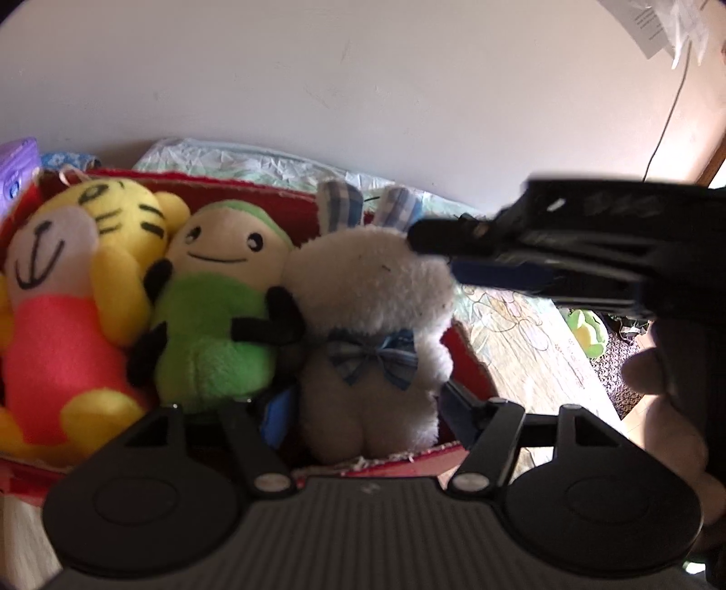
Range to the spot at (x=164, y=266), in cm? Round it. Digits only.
12
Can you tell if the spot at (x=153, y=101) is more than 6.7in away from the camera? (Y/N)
Y
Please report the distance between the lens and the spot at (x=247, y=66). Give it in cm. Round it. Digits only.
41
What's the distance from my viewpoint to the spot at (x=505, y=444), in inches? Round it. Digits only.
3
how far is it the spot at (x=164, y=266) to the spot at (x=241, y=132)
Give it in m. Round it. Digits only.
0.48
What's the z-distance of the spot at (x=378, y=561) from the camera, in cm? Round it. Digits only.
4
